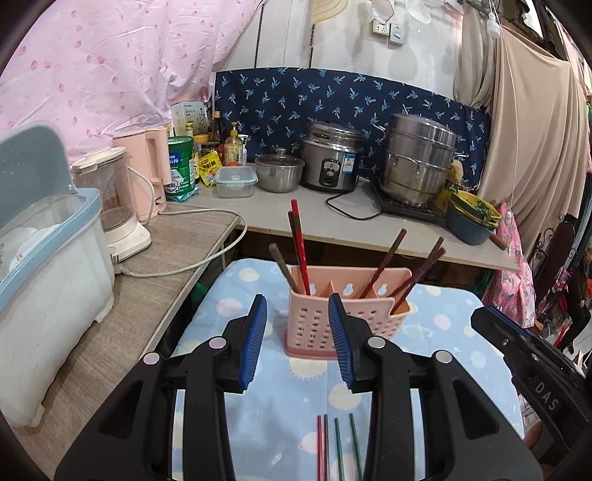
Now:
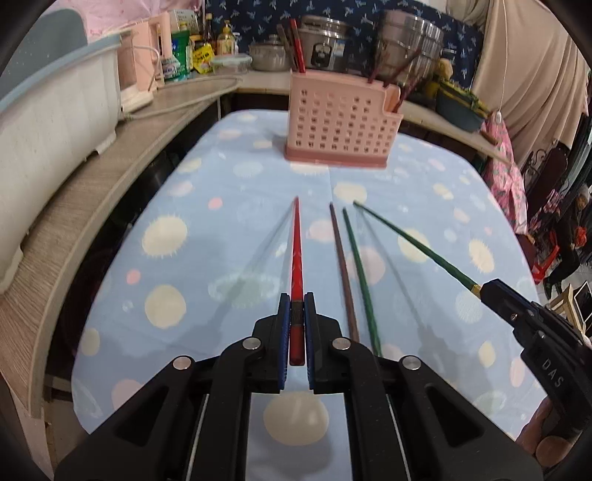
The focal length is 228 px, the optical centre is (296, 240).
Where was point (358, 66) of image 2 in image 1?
[367, 172]
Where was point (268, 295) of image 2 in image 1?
out of view
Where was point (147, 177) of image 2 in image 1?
hidden
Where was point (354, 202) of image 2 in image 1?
[347, 411]
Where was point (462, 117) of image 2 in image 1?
[472, 232]
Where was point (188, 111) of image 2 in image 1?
[186, 283]
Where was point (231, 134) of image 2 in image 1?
[231, 308]
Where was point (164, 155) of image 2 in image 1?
hidden
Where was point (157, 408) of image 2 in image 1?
on the gripper
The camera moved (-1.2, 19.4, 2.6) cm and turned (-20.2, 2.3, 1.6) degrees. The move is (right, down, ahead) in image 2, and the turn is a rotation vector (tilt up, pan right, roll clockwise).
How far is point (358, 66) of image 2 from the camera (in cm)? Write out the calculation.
Same point in image 1: (367, 172)
Lens distortion: too large to triangulate
Depth ~ 92.2 cm
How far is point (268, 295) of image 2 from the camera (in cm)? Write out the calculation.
Same point in image 1: out of view, so can't triangulate
Depth ~ 21.7 cm
